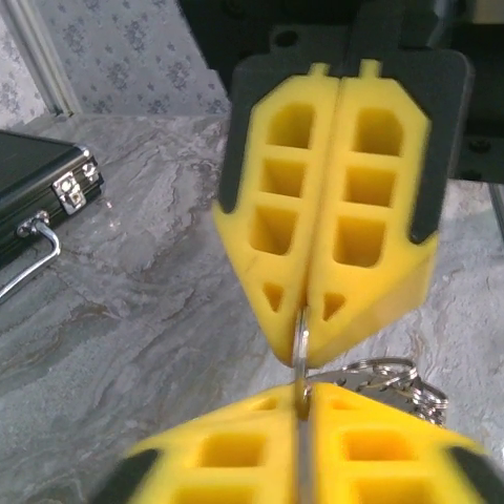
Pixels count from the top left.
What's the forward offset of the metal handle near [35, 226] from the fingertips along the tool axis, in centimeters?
30.7 centimeters.
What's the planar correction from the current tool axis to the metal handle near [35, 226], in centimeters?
Left: 26.5 centimeters / down: 8.0 centimeters.
